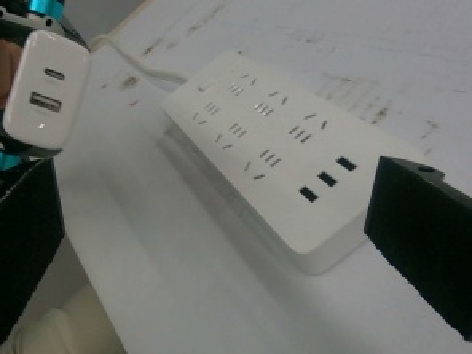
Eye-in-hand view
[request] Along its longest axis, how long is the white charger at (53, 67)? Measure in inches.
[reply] It comes to about 1.9 inches.
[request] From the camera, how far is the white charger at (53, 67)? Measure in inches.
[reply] Depth: 5.7 inches.
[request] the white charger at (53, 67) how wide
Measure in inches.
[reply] I'd put it at 1.1 inches.
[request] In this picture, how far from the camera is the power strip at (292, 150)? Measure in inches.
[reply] I'd estimate 8.9 inches.
